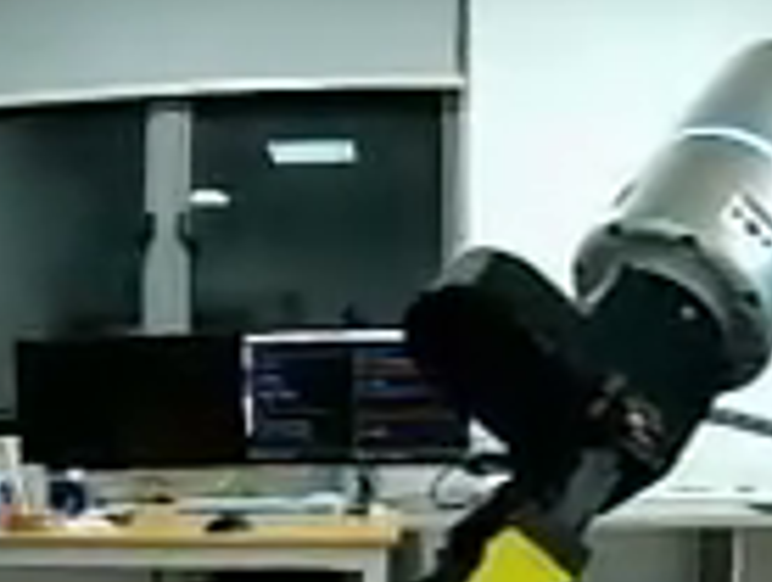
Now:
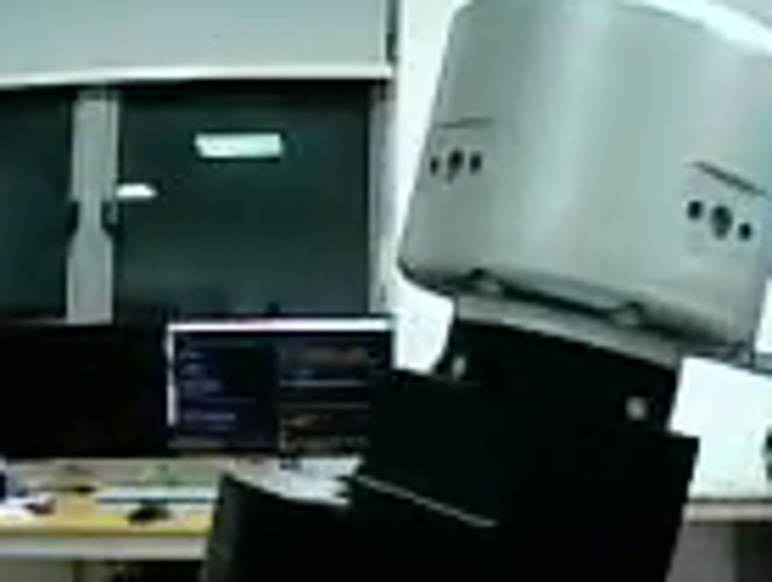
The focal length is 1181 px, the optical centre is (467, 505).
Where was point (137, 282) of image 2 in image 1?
[212, 292]
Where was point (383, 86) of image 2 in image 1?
[454, 96]
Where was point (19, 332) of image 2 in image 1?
[96, 343]
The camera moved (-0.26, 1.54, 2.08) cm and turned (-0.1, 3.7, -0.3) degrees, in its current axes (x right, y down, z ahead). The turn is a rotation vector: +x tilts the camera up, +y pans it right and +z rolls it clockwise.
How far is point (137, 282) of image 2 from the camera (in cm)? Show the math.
Match in image 1: (212, 292)
Lens distortion: too large to triangulate
Depth by eye ≈ 304.0 cm
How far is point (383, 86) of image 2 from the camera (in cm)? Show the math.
Match in image 1: (454, 96)
Lens distortion: too large to triangulate
Depth by eye ≈ 301.4 cm
